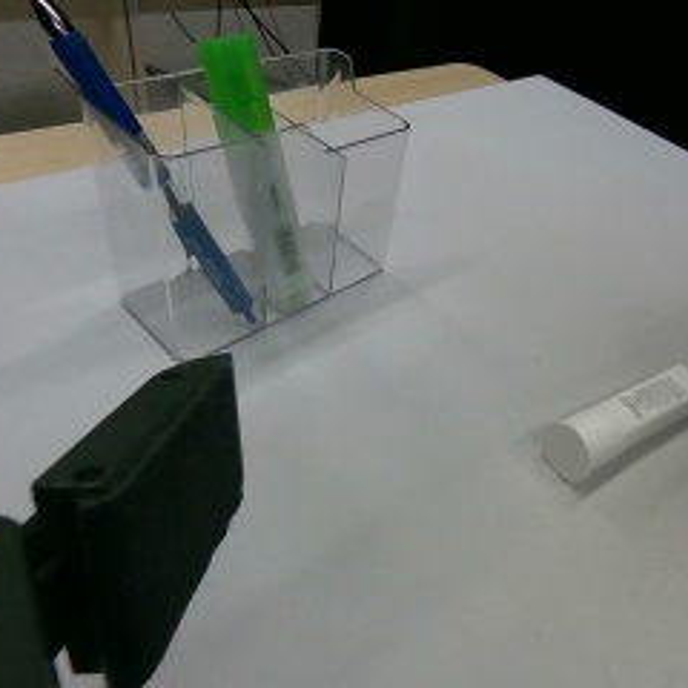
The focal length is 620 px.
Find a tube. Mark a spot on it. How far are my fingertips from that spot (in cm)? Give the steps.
Where the fingertips would meet: at (479, 385), depth: about 11.4 cm
Tube: at (623, 419), depth: about 26.6 cm
Forward = object depth - fingertip depth = 26.6 - 11.4 = 15.2 cm
Right of the fingertips: about 7.4 cm
Down from the fingertips: about 2.5 cm
Total distance = sqrt(forward^2 + right^2 + down^2) = sqrt(15.2^2 + 7.4^2 + 2.5^2) = 17.1 cm
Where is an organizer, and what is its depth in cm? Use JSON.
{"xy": [371, 179], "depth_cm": 29.1}
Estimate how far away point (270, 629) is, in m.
0.200
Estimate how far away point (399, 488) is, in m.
0.248
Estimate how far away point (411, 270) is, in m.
0.355
